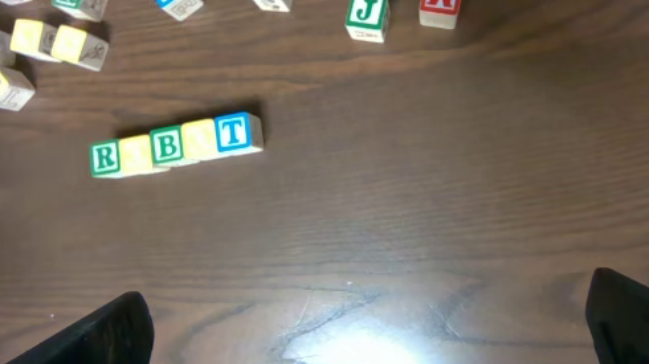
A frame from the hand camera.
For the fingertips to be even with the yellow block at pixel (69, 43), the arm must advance 32.6 centimeters.
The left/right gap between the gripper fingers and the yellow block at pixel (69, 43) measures 26.4 centimeters to the left.
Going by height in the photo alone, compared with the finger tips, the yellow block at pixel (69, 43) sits higher.
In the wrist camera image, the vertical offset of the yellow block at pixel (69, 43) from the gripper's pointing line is 0.7 centimeters up.
